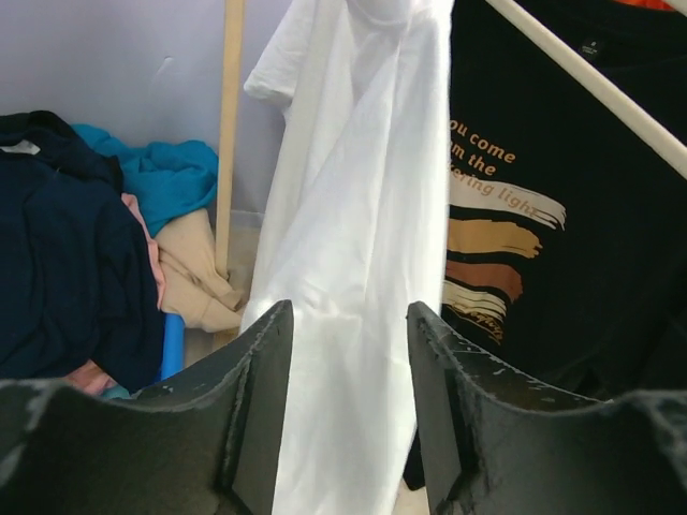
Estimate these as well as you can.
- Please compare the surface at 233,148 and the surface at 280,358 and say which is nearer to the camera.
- The surface at 280,358.
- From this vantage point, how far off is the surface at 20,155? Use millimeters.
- Roughly 481 millimeters.
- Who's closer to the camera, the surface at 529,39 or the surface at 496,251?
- The surface at 529,39 is nearer.
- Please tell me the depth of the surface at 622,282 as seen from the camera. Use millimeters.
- It's 352 millimeters away.
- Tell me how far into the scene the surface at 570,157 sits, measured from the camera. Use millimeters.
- Approximately 370 millimeters.
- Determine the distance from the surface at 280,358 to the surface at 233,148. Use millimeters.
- Approximately 263 millimeters.
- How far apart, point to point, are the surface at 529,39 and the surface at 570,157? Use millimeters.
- Close to 106 millimeters.
